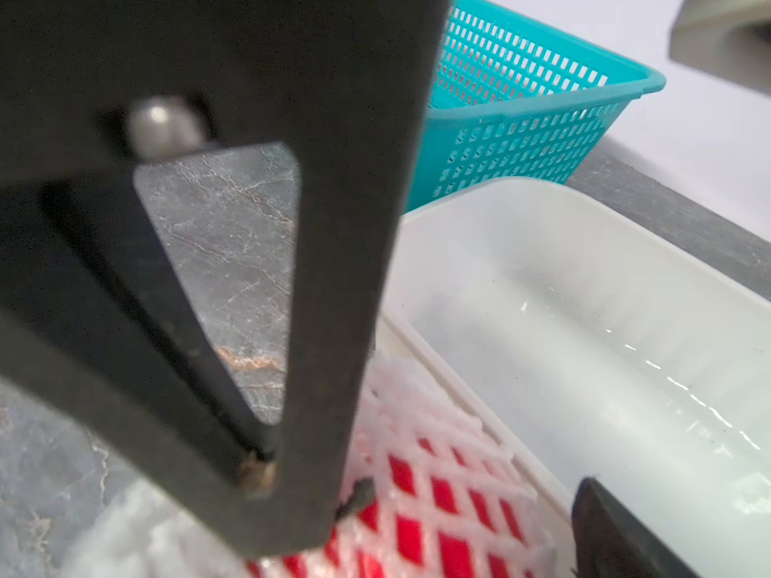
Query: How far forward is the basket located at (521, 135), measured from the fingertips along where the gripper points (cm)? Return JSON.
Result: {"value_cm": 21}
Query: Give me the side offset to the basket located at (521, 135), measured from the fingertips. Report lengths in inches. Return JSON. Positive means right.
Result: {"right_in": 3}
